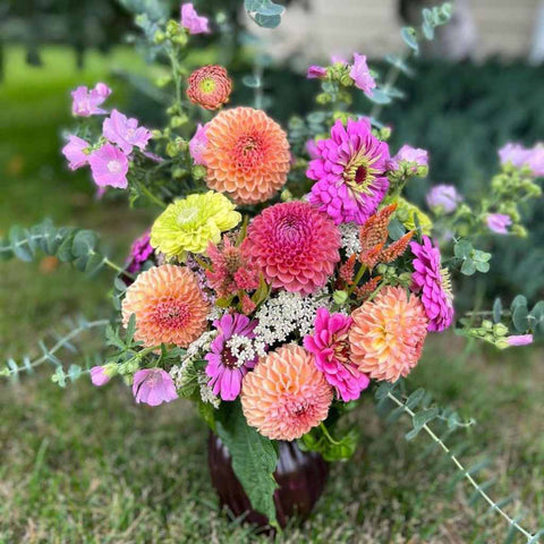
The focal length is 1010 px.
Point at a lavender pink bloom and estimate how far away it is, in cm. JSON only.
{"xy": [349, 172], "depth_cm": 98.2}
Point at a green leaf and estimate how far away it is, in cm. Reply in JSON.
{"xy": [249, 458], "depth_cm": 105.1}
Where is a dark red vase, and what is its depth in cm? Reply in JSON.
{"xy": [287, 475], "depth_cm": 114.6}
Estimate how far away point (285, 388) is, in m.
0.95
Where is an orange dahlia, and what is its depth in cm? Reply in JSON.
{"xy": [388, 334], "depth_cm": 94.6}
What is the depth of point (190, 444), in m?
1.38
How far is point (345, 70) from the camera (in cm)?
103.2
